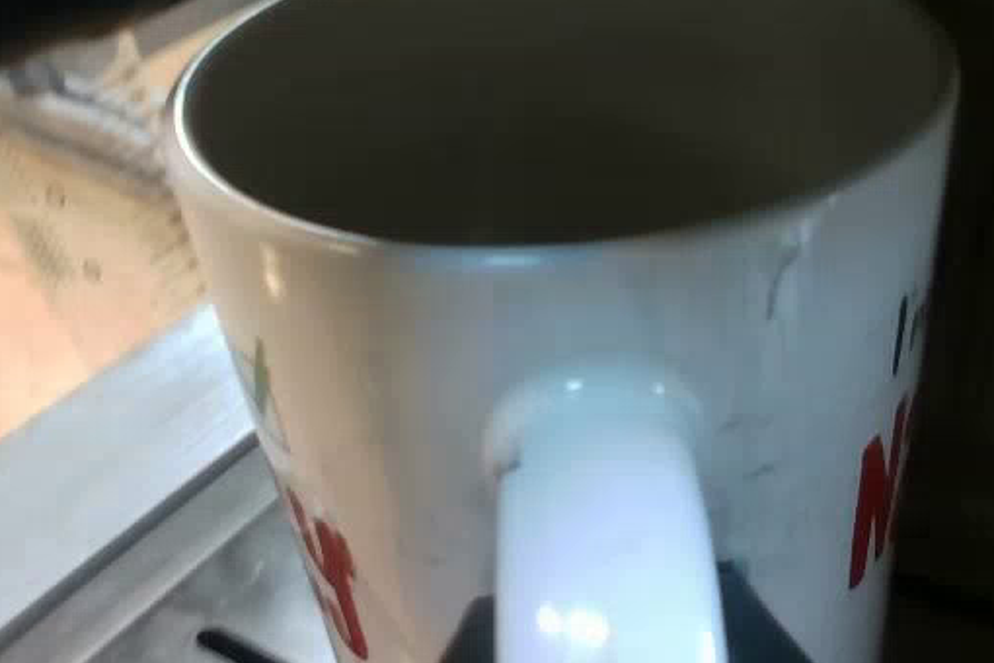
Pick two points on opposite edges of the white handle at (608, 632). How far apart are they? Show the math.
Actual size ≈ 1.6 cm
Edge pixels: (496, 632), (722, 632)
Size in the image = 722 - 496 = 226 px
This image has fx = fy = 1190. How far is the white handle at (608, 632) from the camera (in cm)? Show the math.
Distance from the camera = focal length × actual size / size in the image = 1190 × 1.6 / 226 = 8.4 cm
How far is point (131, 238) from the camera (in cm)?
30.5
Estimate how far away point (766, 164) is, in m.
0.16
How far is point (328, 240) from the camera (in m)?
0.10
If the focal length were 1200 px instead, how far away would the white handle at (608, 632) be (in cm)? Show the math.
Distance from the camera = focal length × actual size / size in the image = 1200 × 1.6 / 226 = 8.5 cm
